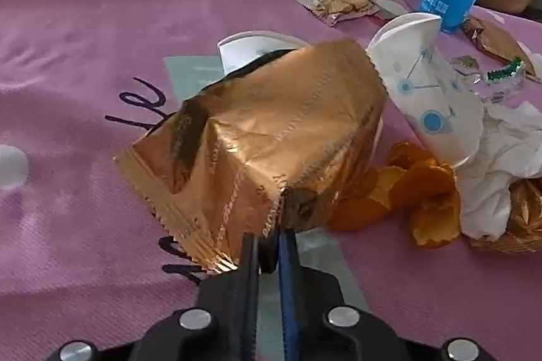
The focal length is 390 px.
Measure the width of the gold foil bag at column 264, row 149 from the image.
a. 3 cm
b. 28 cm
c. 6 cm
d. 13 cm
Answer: c
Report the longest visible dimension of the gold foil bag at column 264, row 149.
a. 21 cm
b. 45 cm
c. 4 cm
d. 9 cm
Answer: d
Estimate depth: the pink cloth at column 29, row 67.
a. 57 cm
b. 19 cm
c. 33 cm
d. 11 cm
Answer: b
